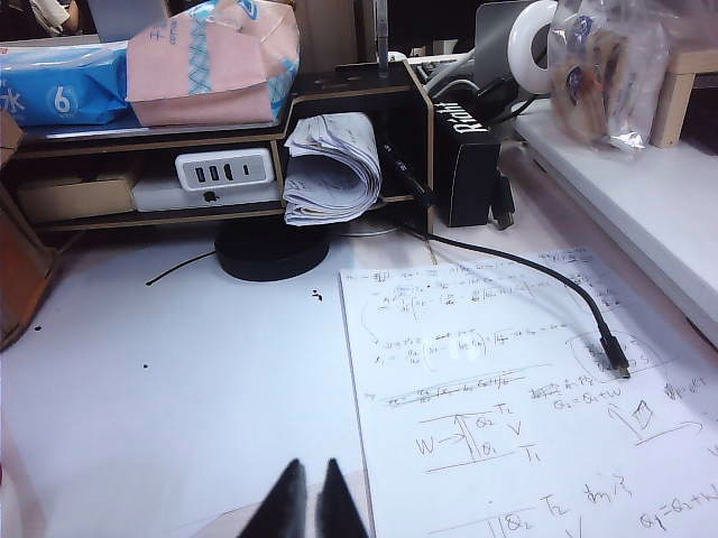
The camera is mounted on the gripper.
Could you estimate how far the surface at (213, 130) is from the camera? ~40.9 centimetres
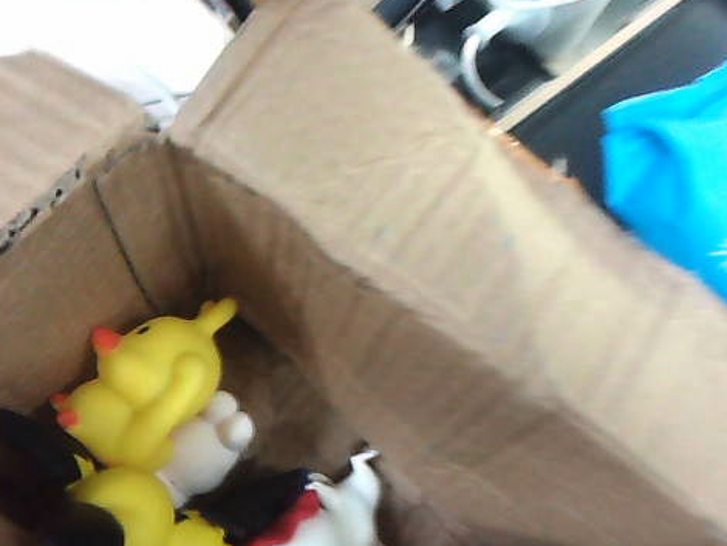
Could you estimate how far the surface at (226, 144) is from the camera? ~17.2 centimetres
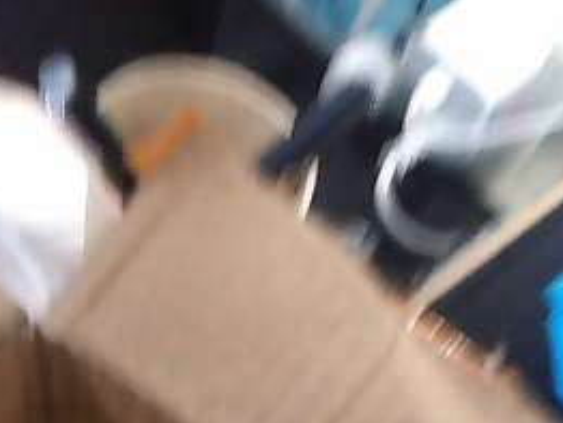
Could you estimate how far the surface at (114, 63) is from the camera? ~34.7 centimetres
